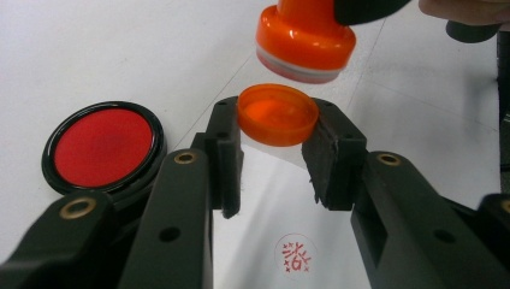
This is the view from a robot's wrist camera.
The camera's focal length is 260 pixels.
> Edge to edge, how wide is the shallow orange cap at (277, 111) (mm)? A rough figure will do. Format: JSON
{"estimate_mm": 25}
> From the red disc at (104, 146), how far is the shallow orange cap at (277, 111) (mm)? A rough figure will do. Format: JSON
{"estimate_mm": 122}
